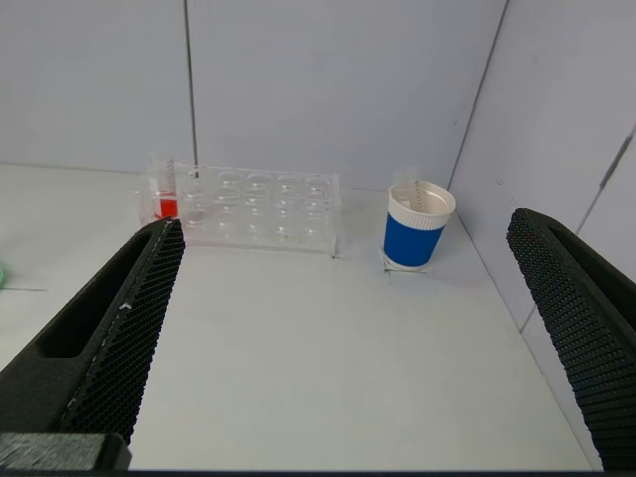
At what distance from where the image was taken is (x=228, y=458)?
32.4 centimetres

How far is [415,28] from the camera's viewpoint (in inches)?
21.76

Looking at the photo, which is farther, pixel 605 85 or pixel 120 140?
pixel 120 140

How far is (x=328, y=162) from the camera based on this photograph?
2.172ft

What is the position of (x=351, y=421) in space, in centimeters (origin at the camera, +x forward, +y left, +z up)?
(35.9, -2.8, -15.4)

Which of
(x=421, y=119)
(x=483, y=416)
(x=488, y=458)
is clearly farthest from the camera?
(x=421, y=119)

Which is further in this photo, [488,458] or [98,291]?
[488,458]

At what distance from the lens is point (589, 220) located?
37.4cm

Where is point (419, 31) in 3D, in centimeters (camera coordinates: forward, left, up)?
(55.5, -13.0, 26.5)

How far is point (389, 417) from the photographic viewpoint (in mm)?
365

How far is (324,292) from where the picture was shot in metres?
0.481

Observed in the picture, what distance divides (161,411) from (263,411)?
83mm

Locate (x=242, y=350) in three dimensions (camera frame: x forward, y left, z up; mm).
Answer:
(407, 71, -106)

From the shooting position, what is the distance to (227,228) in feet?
1.724

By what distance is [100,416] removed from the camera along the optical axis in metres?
0.075

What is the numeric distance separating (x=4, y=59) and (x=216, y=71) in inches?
10.94

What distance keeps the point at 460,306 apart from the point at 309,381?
0.202 metres

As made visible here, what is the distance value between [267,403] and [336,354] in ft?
0.277

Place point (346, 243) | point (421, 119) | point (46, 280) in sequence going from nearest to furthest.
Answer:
1. point (46, 280)
2. point (346, 243)
3. point (421, 119)

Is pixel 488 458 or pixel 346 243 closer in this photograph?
pixel 488 458

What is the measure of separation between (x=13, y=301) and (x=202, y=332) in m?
0.194

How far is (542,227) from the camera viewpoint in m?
0.112

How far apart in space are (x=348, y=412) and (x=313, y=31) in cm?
45.3
